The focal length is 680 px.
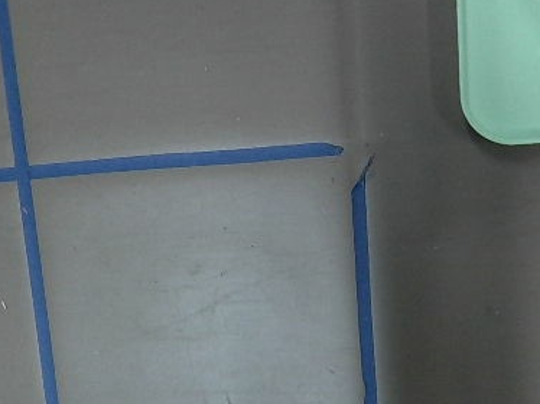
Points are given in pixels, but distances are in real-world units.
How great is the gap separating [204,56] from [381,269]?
0.194m

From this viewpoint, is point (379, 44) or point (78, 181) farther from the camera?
point (78, 181)

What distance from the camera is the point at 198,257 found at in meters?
0.495

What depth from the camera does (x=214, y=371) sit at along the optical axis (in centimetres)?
49.9

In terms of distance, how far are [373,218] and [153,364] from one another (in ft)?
0.645

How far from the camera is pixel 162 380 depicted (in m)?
0.506

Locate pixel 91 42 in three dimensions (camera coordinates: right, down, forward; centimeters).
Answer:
(-12.4, -11.1, 49.4)

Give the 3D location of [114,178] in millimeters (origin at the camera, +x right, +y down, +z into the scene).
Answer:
(-111, -17, 499)

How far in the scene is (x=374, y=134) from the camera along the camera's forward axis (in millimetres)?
471

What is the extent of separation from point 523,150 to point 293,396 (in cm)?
24.1

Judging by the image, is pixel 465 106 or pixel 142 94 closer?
pixel 465 106

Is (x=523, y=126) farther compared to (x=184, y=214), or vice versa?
(x=184, y=214)

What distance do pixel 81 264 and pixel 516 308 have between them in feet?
1.042

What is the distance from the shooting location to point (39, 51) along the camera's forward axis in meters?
0.500

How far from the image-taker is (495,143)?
0.460 m

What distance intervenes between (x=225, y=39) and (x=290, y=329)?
21.0cm

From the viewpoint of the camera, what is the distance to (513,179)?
460 millimetres

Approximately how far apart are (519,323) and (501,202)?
8.8 centimetres

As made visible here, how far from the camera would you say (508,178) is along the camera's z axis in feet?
1.509

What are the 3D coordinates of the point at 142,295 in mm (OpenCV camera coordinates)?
(-94, 69, 503)

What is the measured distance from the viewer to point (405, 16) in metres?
0.463
